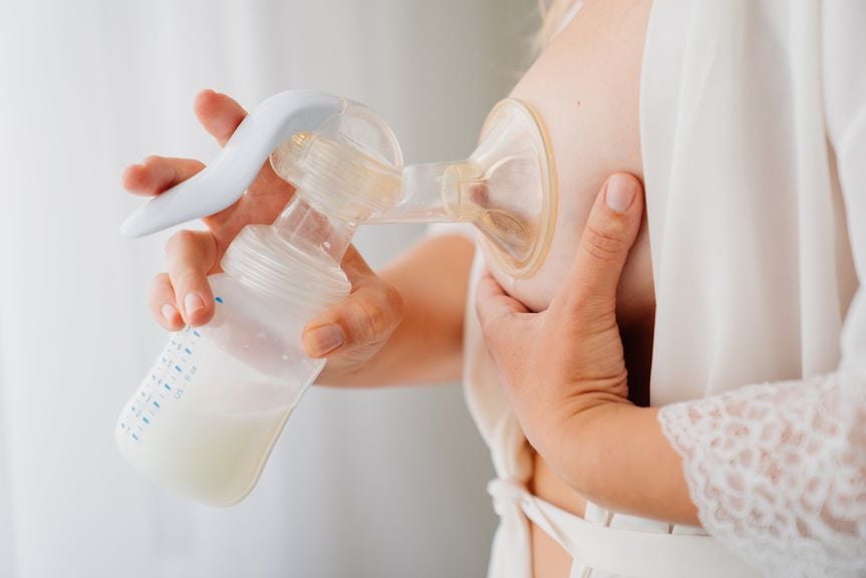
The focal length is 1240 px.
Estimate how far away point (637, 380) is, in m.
0.562
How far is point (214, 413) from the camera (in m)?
0.490
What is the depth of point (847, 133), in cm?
43.5
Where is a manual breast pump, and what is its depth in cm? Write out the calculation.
Location: (302, 271)
Opposite edges: (121, 452), (513, 99)
Apparent span = sqrt((513 - 121)**2 + (452 - 99)**2) = 528 px
True span ~ 21.2 cm
Depth = focal length * true span / apparent span = 1240 * 21.2 / 528 = 49.8 cm
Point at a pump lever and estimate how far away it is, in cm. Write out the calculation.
Location: (235, 161)
Opposite edges: (124, 235), (331, 94)
Apparent span = sqrt((331 - 124)**2 + (235 - 94)**2) = 250 px
True span ~ 9.7 cm
Depth = focal length * true span / apparent span = 1240 * 9.7 / 250 = 48.1 cm
